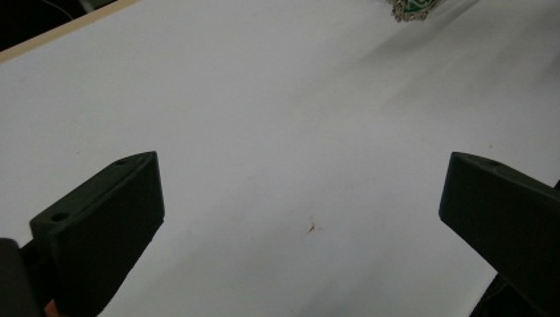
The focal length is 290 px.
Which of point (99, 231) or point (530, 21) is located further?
point (530, 21)

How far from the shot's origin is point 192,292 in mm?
156

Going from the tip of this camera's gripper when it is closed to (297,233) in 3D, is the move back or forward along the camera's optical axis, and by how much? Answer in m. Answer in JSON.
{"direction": "forward", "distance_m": 0.058}

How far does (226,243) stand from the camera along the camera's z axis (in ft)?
0.559

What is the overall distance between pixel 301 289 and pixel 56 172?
0.675 ft

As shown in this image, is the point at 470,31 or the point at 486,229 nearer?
the point at 486,229

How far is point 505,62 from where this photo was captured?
0.781 feet

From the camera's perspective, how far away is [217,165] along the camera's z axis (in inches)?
8.13

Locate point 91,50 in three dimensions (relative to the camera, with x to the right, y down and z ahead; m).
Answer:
(-0.216, -0.124, 0.325)

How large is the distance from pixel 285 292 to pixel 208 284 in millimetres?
43

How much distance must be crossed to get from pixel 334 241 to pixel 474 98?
159mm

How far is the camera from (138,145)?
0.227m

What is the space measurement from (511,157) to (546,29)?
16.4cm

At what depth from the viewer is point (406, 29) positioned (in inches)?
11.08

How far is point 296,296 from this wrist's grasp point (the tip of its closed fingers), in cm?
7.9

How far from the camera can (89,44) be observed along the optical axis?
33.6cm

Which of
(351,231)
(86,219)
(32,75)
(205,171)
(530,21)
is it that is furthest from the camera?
(32,75)

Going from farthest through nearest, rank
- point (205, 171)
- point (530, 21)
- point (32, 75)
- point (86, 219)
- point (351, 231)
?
1. point (32, 75)
2. point (530, 21)
3. point (205, 171)
4. point (351, 231)
5. point (86, 219)

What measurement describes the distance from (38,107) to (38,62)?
0.089m

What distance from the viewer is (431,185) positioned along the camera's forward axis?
17.9 centimetres

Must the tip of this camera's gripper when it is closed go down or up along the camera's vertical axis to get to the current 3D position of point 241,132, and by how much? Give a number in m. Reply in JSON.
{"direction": "up", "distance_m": 0.022}

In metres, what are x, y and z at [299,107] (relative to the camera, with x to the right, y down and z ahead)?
(0.015, -0.041, 0.232)

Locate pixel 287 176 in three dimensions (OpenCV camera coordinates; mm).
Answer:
(5, 12, 194)

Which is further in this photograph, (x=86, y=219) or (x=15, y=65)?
(x=15, y=65)

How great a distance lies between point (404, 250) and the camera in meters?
0.157

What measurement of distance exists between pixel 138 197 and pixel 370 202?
137mm

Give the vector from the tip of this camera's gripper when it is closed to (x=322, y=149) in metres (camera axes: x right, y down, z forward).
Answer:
(0.020, -0.008, 0.093)
